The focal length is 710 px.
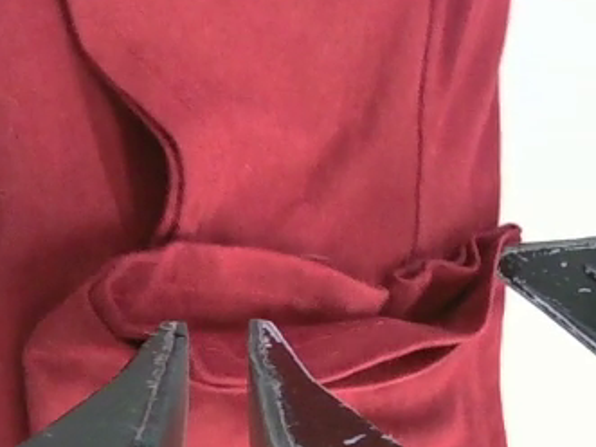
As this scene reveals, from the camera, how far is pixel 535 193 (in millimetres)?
392

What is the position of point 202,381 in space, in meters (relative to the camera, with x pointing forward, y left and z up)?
(0.186, 0.026, -0.042)

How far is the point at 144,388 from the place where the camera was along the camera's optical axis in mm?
101

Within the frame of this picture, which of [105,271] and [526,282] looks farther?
[526,282]

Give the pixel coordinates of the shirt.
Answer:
[238, 85]

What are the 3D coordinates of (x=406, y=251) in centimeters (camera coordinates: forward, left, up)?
(27.4, -4.0, -1.1)

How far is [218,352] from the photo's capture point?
0.19m

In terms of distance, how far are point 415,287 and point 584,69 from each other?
0.23 metres

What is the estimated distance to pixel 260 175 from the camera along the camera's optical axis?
0.692 ft

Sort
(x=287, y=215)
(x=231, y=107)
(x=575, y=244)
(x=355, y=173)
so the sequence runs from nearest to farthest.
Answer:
(x=231, y=107)
(x=287, y=215)
(x=355, y=173)
(x=575, y=244)

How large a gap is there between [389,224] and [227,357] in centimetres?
9.7

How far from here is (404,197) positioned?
0.892 feet

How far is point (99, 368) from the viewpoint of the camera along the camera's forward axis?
16.2cm

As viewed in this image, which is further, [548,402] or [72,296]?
[548,402]

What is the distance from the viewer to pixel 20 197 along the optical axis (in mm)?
155

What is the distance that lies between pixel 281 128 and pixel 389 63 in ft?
0.22

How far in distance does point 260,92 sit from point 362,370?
0.338ft

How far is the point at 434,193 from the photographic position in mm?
288
